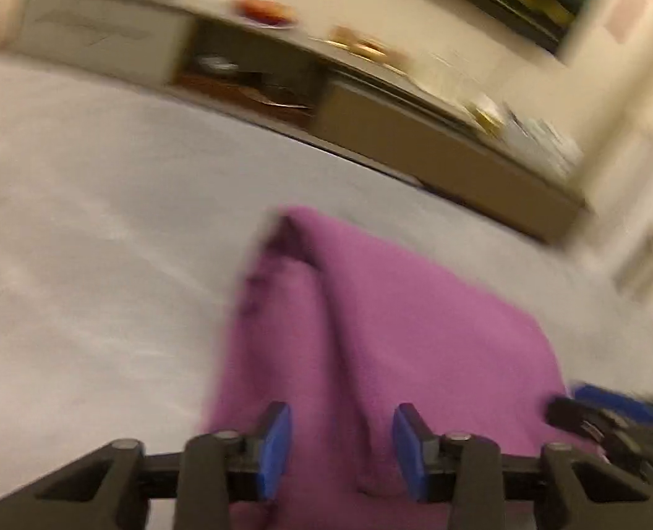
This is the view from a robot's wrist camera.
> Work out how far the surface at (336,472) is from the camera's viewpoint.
~5.6 inches
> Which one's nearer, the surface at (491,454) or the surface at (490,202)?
The surface at (491,454)
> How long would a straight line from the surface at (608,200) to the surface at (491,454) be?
~79.4 inches
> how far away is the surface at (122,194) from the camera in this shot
~11.9 inches
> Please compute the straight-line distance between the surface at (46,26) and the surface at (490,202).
~66.8 inches
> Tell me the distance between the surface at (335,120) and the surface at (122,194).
~48.3 inches
